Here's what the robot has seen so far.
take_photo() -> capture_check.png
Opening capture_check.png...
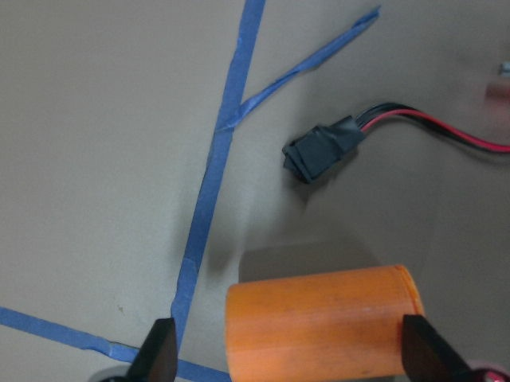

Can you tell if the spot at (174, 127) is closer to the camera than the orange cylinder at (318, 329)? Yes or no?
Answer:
No.
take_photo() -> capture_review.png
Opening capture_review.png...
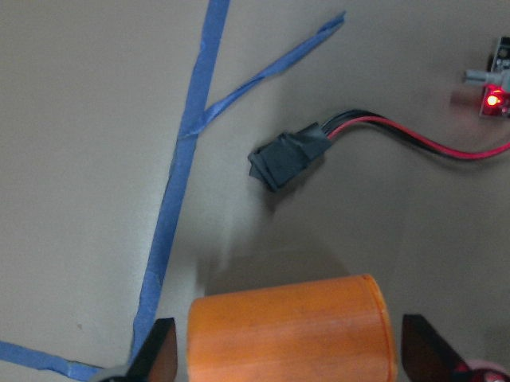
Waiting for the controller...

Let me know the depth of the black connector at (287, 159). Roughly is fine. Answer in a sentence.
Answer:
The camera sees the black connector at (287, 159) at a depth of 17 cm.
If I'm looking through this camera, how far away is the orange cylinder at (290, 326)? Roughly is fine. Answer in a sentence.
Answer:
From where the picture was taken, the orange cylinder at (290, 326) is about 14 cm away.
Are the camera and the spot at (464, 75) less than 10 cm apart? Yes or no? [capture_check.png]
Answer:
No.
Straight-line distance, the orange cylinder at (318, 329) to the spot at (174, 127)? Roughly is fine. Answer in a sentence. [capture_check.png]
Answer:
The orange cylinder at (318, 329) and the spot at (174, 127) are 12 cm apart.
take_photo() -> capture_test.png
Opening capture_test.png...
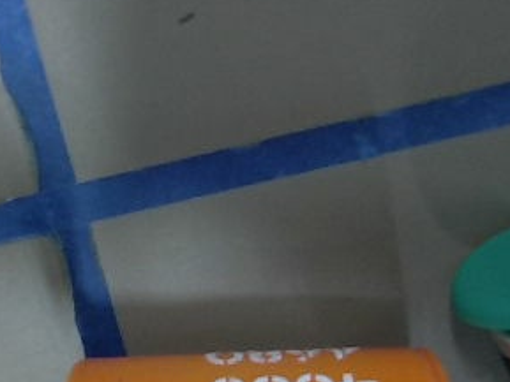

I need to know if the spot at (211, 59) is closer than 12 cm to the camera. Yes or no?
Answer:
No.
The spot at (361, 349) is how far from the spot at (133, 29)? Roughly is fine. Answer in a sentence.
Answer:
Between the spot at (133, 29) and the spot at (361, 349), the distance is 9 cm.
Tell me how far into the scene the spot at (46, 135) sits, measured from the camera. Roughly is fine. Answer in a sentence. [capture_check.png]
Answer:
The distance from the camera to the spot at (46, 135) is 20 cm.
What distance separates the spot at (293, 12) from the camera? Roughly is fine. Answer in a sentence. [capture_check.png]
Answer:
The spot at (293, 12) appears at a camera distance of 18 cm.
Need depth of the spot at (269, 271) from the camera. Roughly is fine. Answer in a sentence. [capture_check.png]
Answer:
By my estimate, the spot at (269, 271) is 19 cm from the camera.
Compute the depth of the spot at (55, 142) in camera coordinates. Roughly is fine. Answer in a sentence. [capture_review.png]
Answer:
By my estimate, the spot at (55, 142) is 18 cm from the camera.
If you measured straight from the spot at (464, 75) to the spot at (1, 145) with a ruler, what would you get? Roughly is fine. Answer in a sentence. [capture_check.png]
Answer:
The 3D distance between the spot at (464, 75) and the spot at (1, 145) comes to 24 cm.
